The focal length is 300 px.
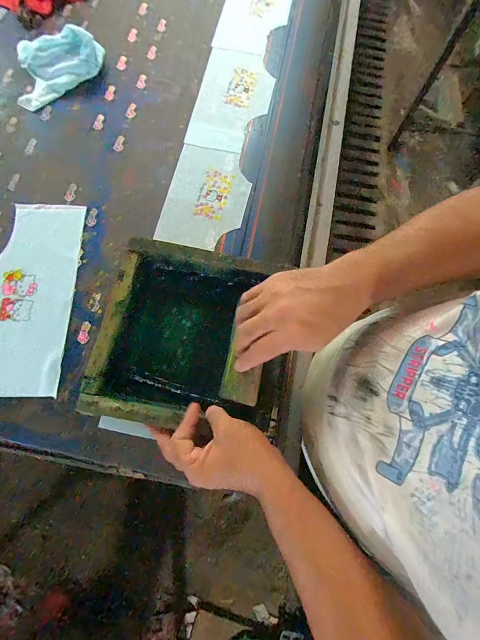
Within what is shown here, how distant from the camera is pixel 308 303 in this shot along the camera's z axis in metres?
0.301

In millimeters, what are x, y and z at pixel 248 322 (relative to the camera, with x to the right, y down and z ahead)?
(9, 3, 328)

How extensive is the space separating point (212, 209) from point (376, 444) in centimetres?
41.9

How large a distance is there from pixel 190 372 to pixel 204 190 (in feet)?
1.023

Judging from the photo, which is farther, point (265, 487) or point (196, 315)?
point (196, 315)

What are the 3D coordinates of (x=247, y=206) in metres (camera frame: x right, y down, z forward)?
(0.012, -0.196, 0.516)

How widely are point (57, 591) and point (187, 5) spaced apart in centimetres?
150.8

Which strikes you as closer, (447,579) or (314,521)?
(447,579)

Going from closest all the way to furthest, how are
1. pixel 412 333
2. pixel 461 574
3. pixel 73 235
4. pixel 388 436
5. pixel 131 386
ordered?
pixel 461 574 → pixel 388 436 → pixel 412 333 → pixel 131 386 → pixel 73 235

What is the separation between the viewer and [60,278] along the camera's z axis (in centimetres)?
47.3

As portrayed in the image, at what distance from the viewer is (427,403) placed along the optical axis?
263 millimetres

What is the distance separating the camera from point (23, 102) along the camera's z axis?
1.874 ft

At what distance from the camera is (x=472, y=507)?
0.633ft

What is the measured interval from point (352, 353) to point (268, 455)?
15.2cm

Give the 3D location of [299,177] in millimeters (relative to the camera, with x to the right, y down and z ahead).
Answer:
(110, -262, 554)

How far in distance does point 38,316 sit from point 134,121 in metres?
0.390

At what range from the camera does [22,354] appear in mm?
449

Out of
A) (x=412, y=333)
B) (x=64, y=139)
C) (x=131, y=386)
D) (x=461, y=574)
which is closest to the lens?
(x=461, y=574)

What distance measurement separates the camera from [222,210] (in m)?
0.510

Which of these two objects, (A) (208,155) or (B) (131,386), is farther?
(A) (208,155)

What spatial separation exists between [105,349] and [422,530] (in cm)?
39.0

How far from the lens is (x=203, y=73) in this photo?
0.585m

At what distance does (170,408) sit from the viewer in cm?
39.5
